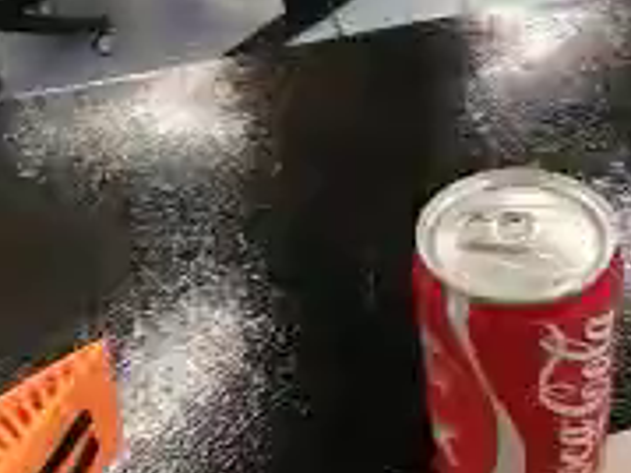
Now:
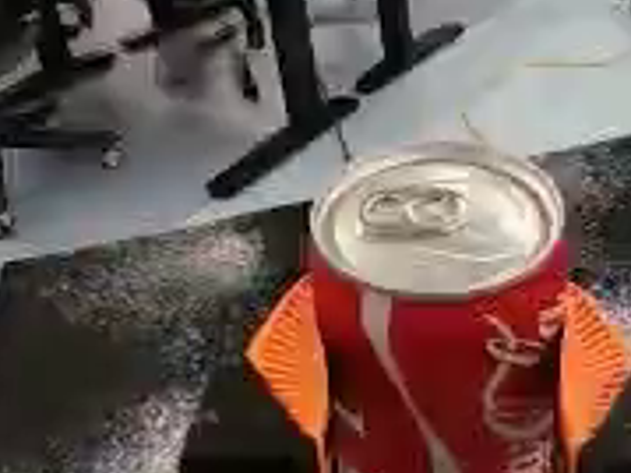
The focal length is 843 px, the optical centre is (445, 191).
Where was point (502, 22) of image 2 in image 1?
out of view
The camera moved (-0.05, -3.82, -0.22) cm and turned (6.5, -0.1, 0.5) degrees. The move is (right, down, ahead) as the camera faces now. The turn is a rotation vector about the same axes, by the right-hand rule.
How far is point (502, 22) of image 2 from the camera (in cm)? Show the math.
Same point in image 1: out of view, so can't triangulate
Depth ≈ 310.5 cm
